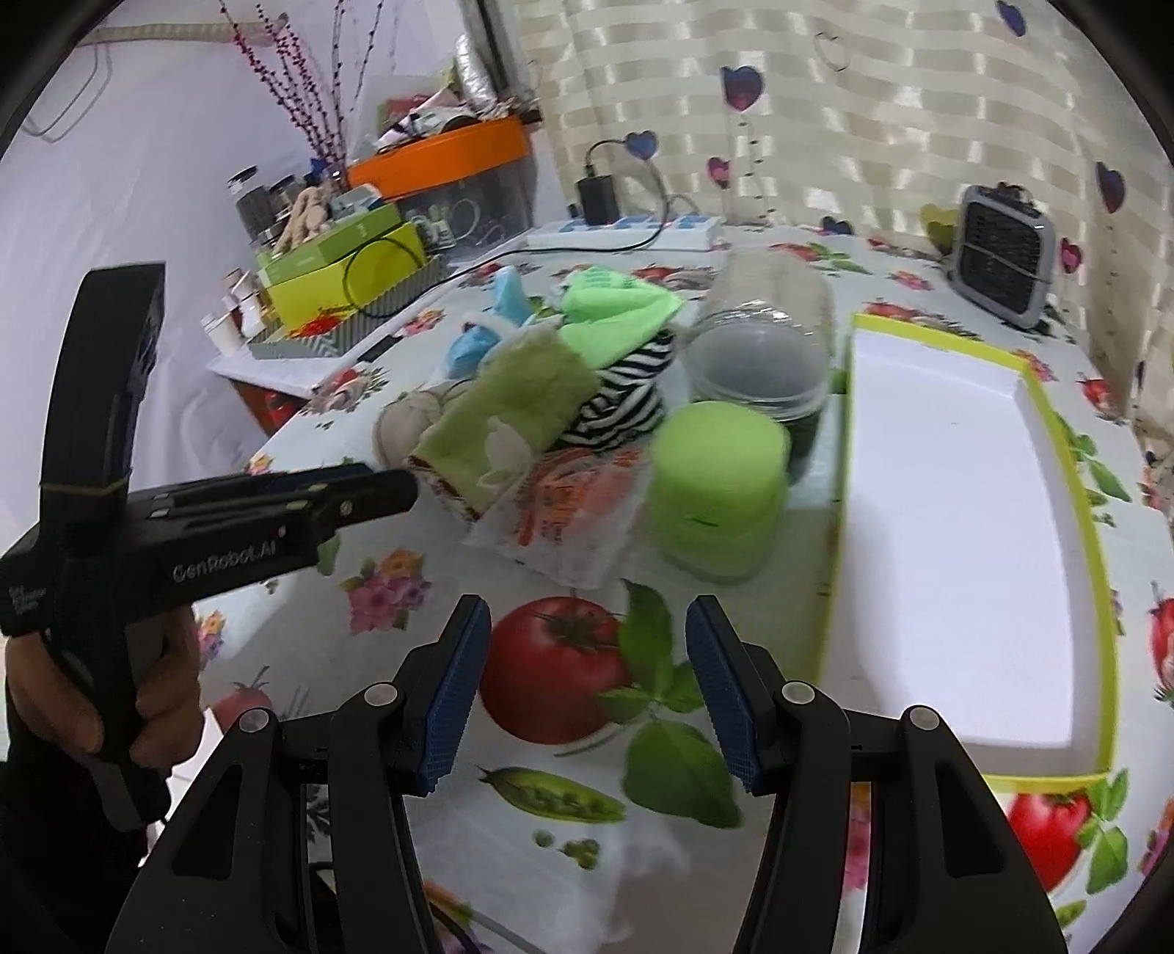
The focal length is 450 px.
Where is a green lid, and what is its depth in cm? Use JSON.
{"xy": [719, 459], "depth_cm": 15.5}
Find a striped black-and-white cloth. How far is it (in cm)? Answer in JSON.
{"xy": [625, 409], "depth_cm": 23.8}
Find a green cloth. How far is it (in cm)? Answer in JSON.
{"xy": [613, 312], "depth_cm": 29.3}
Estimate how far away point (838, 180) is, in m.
0.40
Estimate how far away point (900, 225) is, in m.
0.40
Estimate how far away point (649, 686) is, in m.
0.16
